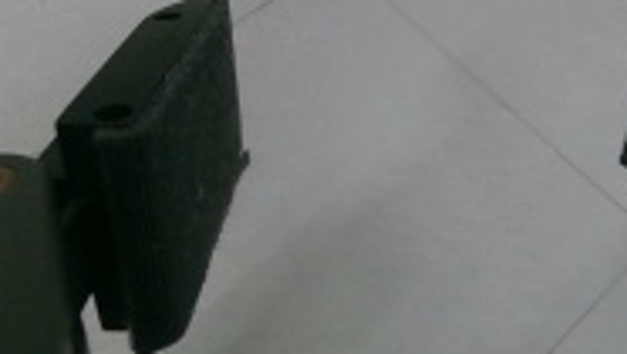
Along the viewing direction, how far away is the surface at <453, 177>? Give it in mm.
143 millimetres

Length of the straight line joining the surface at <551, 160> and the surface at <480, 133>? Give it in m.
0.015 metres

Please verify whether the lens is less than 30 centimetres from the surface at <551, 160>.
yep

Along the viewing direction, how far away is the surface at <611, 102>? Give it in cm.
14.8 centimetres

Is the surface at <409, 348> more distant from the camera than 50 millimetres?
yep

